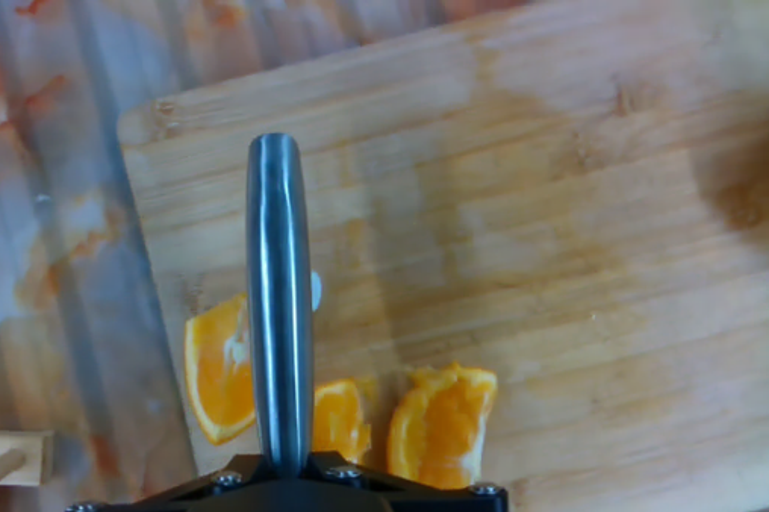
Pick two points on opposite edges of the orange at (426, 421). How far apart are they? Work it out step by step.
Actual size ≈ 3.7 cm
Opposite edges: (394, 415), (483, 433)
Size in pixels = √((483 − 394)² + (433 − 415)²) = 91 px
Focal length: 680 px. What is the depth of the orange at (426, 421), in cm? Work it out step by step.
Distance = focal length × actual size / size in pixels = 680 × 3.7 / 91 = 27.6 cm
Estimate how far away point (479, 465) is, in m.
0.285
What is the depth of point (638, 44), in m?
0.313
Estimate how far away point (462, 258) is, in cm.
31.1
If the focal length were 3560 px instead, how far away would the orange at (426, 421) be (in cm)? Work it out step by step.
Distance = focal length × actual size / size in pixels = 3560 × 3.7 / 91 = 144.7 cm
